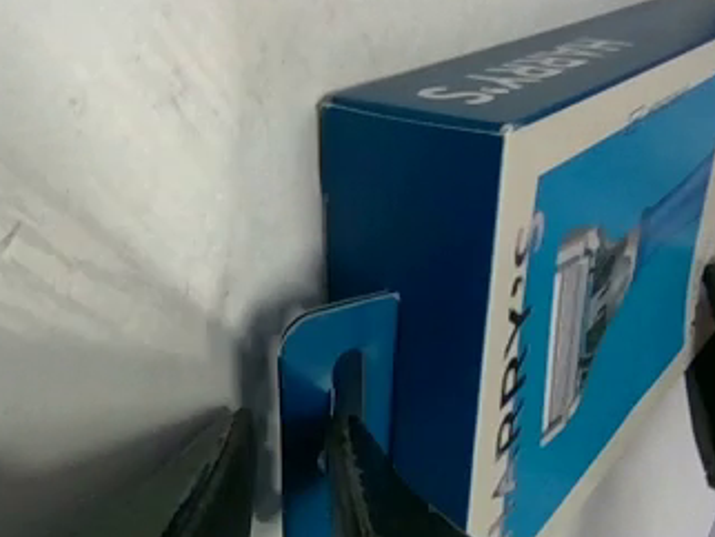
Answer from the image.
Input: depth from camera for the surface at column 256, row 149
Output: 0.135 m
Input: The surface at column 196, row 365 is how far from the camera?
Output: 0.135 m
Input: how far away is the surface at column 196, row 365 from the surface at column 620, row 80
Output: 0.092 m
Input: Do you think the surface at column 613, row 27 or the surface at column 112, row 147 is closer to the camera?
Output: The surface at column 112, row 147
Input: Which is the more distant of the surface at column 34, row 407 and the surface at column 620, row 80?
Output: The surface at column 620, row 80
